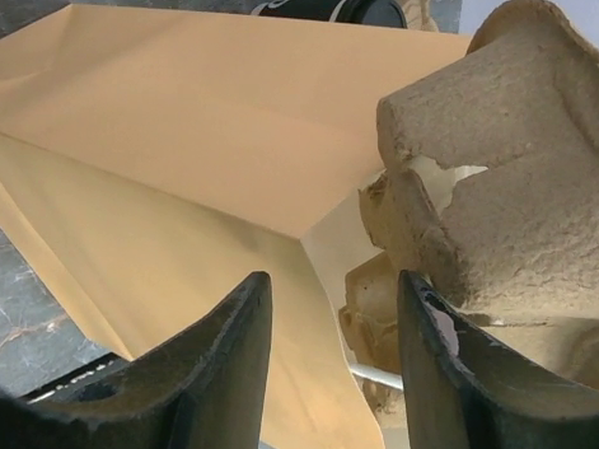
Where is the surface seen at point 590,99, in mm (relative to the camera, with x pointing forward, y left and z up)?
(120, -67, 29)

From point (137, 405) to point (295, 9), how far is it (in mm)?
413

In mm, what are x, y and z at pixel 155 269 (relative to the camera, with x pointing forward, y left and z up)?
(218, 55, -17)

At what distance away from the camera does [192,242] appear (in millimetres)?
182

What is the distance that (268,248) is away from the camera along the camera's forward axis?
156mm

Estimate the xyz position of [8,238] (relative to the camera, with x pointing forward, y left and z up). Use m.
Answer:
(0.357, 0.182, -0.008)

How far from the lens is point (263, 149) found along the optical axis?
0.177 metres

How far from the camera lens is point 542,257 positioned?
119 mm

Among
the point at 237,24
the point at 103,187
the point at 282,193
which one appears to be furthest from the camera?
the point at 237,24

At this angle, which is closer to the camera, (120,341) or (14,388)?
(120,341)

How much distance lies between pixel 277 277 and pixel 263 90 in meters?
0.078

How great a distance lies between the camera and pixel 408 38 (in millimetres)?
215

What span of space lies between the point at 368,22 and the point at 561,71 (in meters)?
0.287

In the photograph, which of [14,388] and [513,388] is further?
[14,388]

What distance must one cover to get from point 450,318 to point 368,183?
59 mm

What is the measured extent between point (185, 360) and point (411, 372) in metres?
0.049

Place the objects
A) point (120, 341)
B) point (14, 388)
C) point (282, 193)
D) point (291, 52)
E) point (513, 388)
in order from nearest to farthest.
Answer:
point (513, 388)
point (282, 193)
point (291, 52)
point (120, 341)
point (14, 388)

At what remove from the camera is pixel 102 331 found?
34.2 centimetres

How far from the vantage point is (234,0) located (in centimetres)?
44.2

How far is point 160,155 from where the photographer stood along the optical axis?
0.614ft

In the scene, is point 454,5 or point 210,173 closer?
point 210,173

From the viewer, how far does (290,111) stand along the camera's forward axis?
19.1 cm
